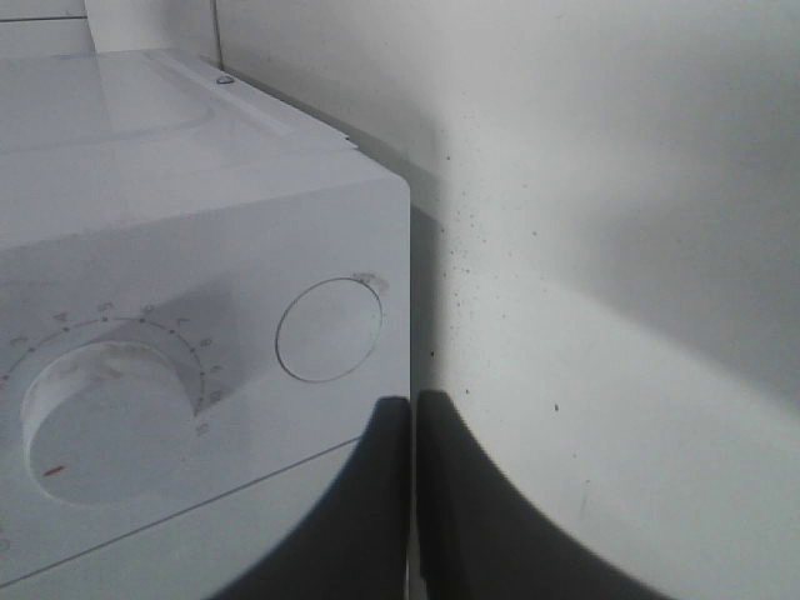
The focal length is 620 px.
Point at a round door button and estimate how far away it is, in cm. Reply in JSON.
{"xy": [328, 328], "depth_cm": 18.3}
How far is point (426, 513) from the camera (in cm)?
7.9
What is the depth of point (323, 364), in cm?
18.7
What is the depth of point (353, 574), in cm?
6.3
